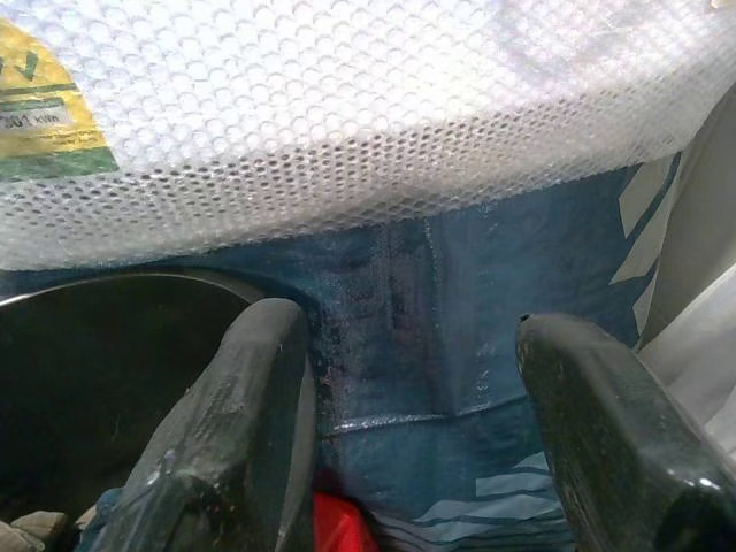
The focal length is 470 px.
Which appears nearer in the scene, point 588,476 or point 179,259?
point 588,476

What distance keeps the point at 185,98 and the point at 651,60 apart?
25.9 centimetres

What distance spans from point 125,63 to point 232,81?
48 mm

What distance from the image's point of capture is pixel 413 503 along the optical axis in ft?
1.817

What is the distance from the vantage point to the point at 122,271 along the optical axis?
0.327 m

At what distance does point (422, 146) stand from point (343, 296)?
5.87 inches

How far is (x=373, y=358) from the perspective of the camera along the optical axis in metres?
0.425

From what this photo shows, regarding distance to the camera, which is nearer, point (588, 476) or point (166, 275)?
point (588, 476)

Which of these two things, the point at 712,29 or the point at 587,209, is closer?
the point at 712,29

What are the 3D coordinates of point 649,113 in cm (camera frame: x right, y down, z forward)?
(18.0, -10.6, 30.1)

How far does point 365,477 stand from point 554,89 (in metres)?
0.429

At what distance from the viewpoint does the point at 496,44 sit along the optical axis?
0.240m

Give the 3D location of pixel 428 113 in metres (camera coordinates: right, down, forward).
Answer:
(0.032, -0.091, 0.260)

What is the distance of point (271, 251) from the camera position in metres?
0.342

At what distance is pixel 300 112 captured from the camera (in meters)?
0.250

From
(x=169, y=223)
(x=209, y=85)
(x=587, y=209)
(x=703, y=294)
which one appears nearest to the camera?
(x=209, y=85)

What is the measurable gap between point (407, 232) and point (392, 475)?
31.2cm

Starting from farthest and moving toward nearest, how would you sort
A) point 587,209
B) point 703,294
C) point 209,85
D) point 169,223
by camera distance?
point 703,294 > point 587,209 > point 169,223 > point 209,85

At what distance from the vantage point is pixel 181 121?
0.788ft

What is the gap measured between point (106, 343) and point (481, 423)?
345 millimetres

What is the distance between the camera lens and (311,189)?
0.958ft

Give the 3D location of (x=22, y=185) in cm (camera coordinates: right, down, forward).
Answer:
(-19.1, -5.0, 25.5)

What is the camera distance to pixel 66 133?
23.7 centimetres
